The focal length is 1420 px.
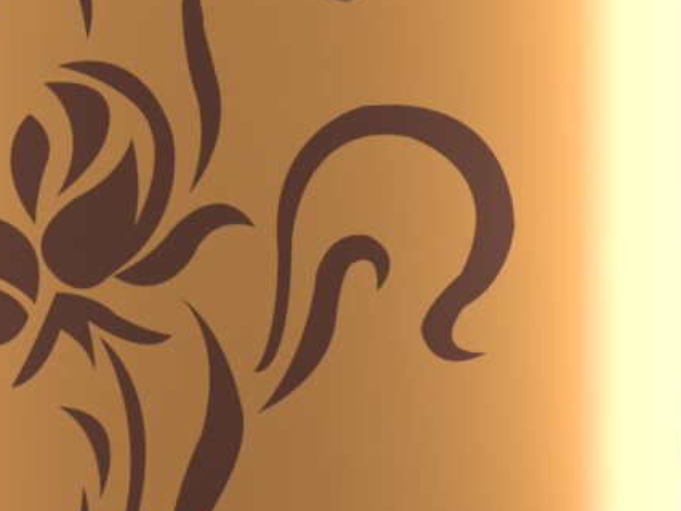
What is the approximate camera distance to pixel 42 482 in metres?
3.45

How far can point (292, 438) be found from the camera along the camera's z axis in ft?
12.1

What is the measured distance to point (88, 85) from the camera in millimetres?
3430

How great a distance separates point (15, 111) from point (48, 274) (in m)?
0.39

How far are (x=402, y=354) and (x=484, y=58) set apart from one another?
2.65 ft

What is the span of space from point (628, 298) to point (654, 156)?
0.40 meters

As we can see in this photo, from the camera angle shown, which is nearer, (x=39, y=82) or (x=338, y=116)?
(x=39, y=82)

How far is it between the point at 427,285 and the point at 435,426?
0.38 metres

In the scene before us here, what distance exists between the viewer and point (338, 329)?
12.2ft

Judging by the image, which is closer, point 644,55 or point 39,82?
point 39,82

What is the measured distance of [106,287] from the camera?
11.4ft

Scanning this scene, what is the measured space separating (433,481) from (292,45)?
1219 mm

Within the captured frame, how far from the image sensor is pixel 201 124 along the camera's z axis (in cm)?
354

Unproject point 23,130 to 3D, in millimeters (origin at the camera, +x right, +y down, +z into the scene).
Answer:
(-752, -295, 3380)

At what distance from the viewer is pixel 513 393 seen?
3912 mm

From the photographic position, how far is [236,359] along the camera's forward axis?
3.61 metres

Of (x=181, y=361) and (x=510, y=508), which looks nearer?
(x=181, y=361)

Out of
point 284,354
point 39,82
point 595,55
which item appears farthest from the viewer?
point 595,55

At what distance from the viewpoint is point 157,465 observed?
3.56 metres

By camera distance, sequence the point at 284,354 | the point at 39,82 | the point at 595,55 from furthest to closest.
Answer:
1. the point at 595,55
2. the point at 284,354
3. the point at 39,82

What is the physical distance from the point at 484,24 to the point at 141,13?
92 centimetres

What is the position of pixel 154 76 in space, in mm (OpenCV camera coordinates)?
(-452, -434, 3487)

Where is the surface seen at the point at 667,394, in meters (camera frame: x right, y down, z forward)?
(0.94, 0.40, 4.09)
